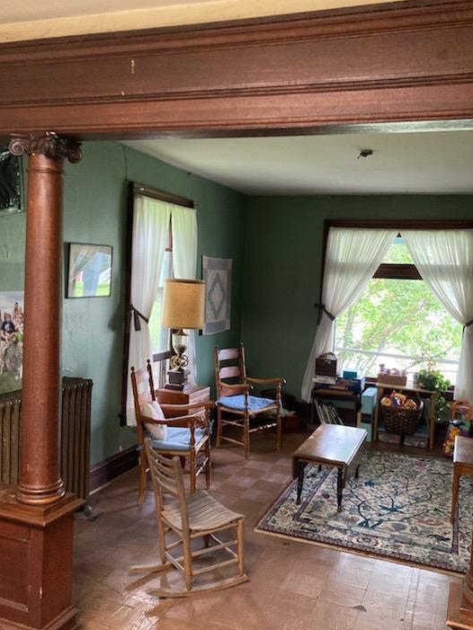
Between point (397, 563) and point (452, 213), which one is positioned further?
point (452, 213)

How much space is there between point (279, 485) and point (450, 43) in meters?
3.78

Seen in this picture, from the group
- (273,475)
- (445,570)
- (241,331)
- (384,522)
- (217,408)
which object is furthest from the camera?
(241,331)

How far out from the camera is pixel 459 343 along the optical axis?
649 centimetres

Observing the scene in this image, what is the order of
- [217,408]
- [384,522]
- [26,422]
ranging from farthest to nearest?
1. [217,408]
2. [384,522]
3. [26,422]

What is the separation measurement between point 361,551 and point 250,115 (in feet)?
9.49

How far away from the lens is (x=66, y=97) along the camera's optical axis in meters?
2.35

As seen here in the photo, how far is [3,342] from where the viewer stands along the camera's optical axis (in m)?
3.56

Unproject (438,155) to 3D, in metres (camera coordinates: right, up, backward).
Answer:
(1.59, 1.25, -4.48)

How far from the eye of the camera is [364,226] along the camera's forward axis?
21.8 feet

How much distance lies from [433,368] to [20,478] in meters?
5.05

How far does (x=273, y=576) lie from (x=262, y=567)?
0.11 metres

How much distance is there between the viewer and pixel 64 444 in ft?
12.3

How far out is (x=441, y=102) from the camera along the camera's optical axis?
1885 millimetres

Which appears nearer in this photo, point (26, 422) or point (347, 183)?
point (26, 422)

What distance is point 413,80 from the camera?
1902 mm

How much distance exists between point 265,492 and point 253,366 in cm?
278

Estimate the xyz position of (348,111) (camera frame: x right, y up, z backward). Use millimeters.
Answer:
(392, 712, -1995)

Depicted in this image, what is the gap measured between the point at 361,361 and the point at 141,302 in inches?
124

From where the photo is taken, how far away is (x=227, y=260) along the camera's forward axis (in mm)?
6757

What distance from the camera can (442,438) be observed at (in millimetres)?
6343

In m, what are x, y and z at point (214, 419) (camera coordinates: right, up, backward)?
(-0.24, -1.15, -6.30)

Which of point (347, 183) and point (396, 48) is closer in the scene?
point (396, 48)
